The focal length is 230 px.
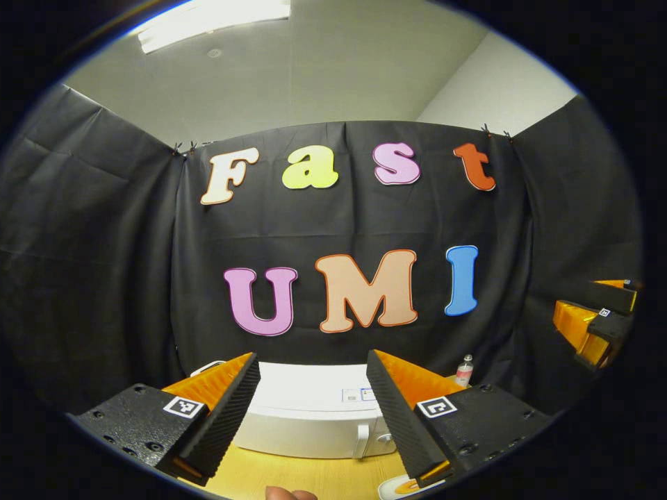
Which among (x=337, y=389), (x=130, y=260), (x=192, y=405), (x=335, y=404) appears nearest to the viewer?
(x=192, y=405)

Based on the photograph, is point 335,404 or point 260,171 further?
point 260,171

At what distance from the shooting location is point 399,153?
894 millimetres

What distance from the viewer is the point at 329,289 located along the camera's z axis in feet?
2.566

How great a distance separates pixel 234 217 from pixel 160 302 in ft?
1.876

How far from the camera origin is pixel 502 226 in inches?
31.27

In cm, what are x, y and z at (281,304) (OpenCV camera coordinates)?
(-19.0, 23.1, 78.7)

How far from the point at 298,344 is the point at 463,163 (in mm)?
1168

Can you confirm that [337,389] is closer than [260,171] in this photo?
Yes

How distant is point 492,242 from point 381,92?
6.195 ft

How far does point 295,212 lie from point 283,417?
0.774 m

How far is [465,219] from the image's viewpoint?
0.809 metres

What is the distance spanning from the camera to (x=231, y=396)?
0.258 ft

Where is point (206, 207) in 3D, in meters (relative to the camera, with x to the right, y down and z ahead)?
(-0.589, -0.233, 0.903)

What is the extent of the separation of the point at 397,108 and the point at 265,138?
1.698m

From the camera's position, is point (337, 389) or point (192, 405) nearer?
point (192, 405)

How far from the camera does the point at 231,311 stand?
0.802 metres

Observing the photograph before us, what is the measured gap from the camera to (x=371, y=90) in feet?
5.224

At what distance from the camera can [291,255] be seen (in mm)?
821

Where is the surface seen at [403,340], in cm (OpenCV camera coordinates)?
(27.0, 38.3, 74.5)

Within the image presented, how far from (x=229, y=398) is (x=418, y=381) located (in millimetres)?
100

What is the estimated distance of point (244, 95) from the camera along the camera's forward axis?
1.293 meters

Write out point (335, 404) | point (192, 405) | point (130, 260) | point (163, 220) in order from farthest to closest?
point (163, 220)
point (130, 260)
point (335, 404)
point (192, 405)
